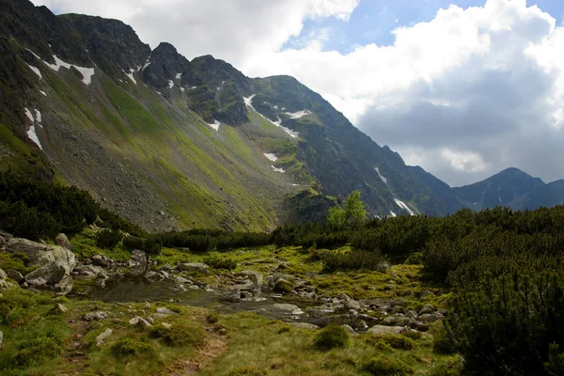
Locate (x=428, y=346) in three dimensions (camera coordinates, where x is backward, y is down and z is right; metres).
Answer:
(-13.52, 6.31, 5.82)

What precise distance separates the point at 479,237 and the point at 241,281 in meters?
24.0

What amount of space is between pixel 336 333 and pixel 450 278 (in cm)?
1440

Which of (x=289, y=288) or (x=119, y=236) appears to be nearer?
(x=289, y=288)

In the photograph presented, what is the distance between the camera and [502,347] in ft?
27.1

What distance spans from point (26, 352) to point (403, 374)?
1195 centimetres

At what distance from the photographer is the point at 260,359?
495 inches

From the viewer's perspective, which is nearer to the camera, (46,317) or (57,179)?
(46,317)

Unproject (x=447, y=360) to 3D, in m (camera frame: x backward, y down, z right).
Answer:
(-11.37, 5.77, 5.55)

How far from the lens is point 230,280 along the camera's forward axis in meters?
31.4

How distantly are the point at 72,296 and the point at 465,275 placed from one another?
2412 centimetres

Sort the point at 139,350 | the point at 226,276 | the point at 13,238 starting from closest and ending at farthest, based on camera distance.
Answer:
the point at 139,350 → the point at 13,238 → the point at 226,276

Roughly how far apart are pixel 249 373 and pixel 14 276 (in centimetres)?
1673

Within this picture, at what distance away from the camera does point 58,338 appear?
12.3 meters

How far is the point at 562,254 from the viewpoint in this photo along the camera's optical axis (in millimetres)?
23375

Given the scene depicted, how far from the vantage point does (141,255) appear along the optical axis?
121 feet

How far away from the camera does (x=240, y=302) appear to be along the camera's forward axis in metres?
23.7

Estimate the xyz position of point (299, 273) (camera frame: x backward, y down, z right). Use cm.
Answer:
(-3612, 905, 185)

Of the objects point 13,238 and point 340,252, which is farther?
point 340,252

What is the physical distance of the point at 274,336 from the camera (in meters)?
15.0

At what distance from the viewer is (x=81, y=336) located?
13438 mm

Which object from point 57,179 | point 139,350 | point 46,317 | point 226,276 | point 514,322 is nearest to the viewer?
point 514,322

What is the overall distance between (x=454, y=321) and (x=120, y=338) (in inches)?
454
